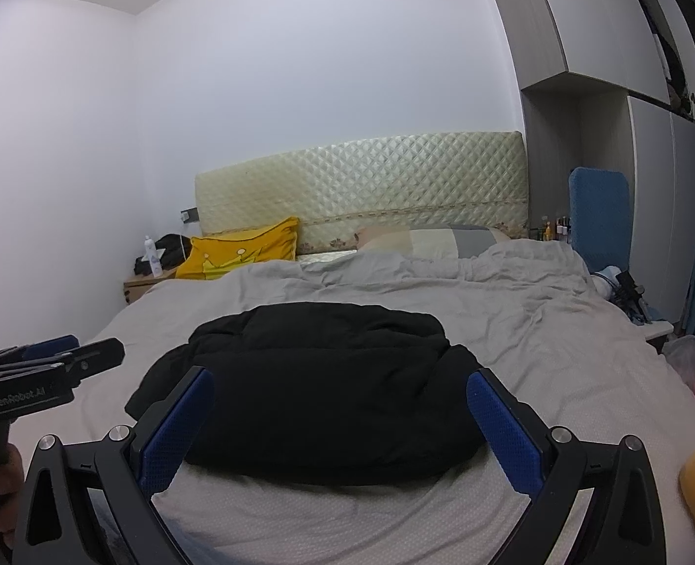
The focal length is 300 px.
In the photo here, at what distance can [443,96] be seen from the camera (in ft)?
4.017

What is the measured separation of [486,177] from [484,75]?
55.7cm

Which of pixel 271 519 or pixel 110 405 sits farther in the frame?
pixel 110 405

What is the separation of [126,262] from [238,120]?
1.063m

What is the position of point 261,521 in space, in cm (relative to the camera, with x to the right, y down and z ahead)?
(-10.2, 29.0, 27.0)

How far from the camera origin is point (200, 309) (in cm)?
88.2

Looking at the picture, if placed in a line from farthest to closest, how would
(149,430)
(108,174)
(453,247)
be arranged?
(108,174)
(453,247)
(149,430)

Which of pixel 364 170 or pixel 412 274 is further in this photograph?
pixel 364 170

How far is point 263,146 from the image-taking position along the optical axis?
4.687ft

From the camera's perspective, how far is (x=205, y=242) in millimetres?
1418

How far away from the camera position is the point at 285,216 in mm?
1448

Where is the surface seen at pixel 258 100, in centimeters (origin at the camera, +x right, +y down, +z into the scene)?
(-46.7, -96.4, 134.2)

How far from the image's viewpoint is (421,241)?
111.7 centimetres

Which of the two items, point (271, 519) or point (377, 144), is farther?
point (377, 144)

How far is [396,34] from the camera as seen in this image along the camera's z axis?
1.128 meters

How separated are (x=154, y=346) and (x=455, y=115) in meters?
1.563

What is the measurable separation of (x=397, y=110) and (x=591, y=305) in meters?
1.190

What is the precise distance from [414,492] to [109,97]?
2.241 meters

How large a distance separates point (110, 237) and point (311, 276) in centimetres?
131.8

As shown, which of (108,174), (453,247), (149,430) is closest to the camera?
(149,430)

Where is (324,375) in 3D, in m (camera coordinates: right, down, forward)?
(-0.026, 0.111, 0.348)

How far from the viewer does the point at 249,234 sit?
1424 mm

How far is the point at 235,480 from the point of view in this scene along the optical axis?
32.4 centimetres
